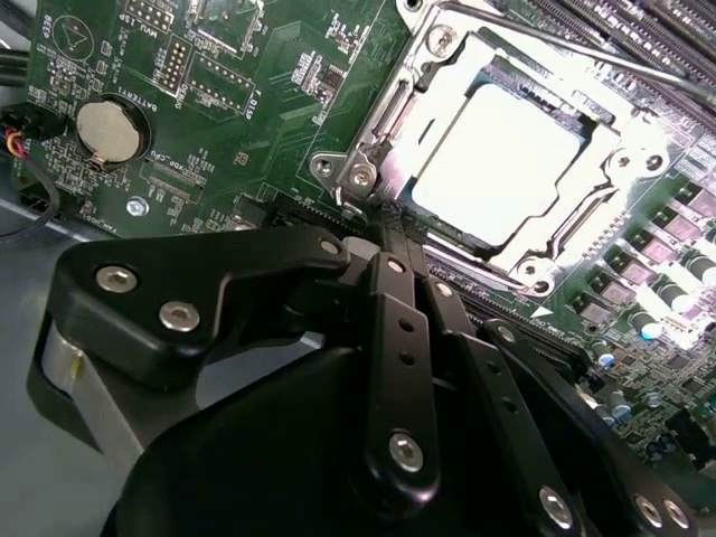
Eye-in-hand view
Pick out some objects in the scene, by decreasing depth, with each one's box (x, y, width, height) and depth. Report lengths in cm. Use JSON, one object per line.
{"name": "cylindrical capacitor", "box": [644, 442, 19, 20], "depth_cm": 21.0}
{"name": "cylindrical capacitor", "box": [657, 433, 21, 20], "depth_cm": 20.4}
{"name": "cylindrical capacitor", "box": [593, 405, 22, 21], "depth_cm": 19.4}
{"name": "cylindrical capacitor", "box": [646, 392, 17, 16], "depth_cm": 19.4}
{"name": "cylindrical capacitor", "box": [609, 390, 23, 30], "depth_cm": 18.9}
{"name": "cylindrical capacitor", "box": [591, 340, 24, 28], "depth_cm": 17.6}
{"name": "cylindrical capacitor", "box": [629, 311, 34, 29], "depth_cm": 16.7}
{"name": "cylindrical capacitor", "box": [658, 283, 37, 30], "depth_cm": 16.1}
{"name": "cylindrical capacitor", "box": [686, 255, 30, 30], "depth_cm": 15.6}
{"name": "green motherboard", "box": [28, 0, 688, 460], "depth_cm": 14.0}
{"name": "black cable connector", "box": [0, 102, 68, 39], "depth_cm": 13.5}

